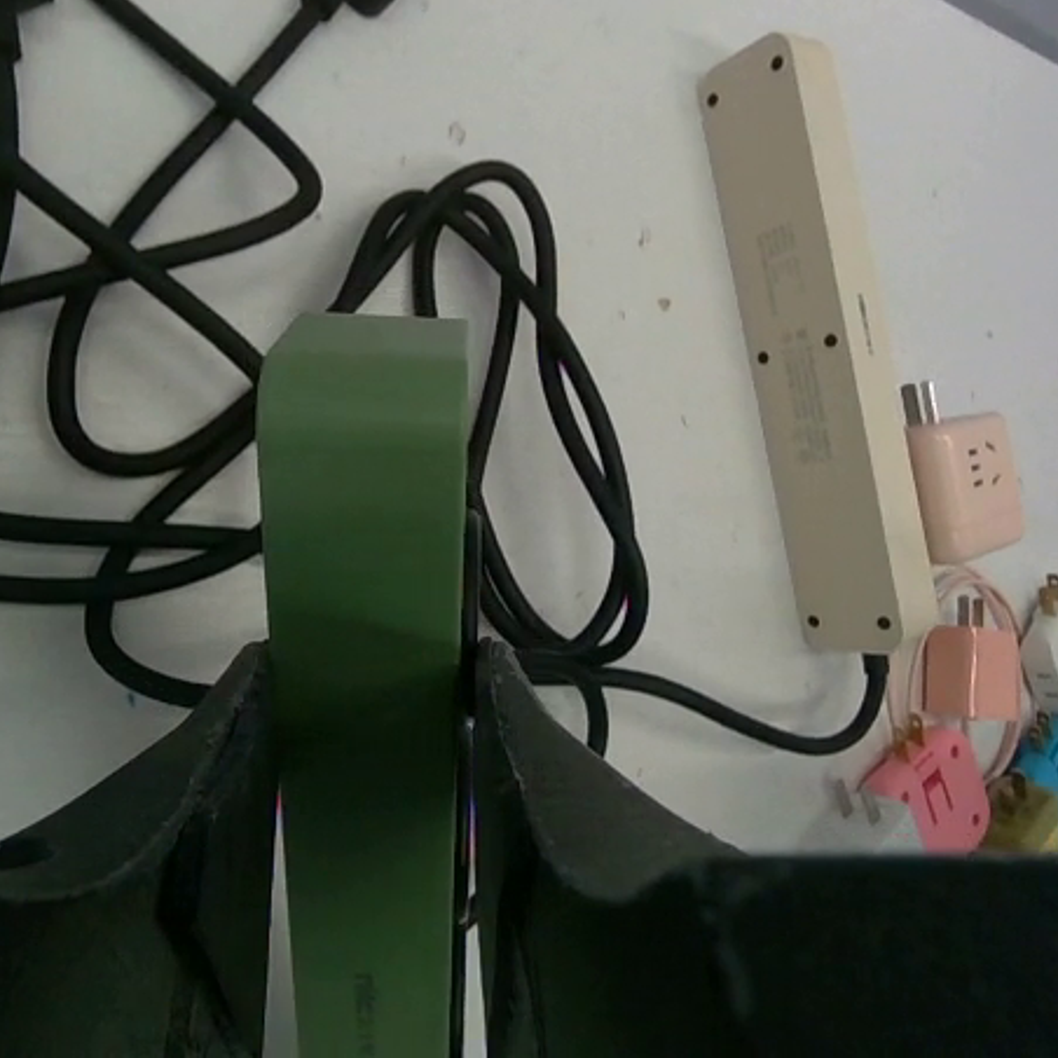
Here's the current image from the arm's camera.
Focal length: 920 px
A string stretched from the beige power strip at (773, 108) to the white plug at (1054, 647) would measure 31.5 cm.
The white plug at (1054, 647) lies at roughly 46.6 cm from the camera.
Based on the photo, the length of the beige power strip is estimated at 24.7 cm.
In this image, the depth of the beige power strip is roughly 35.9 cm.
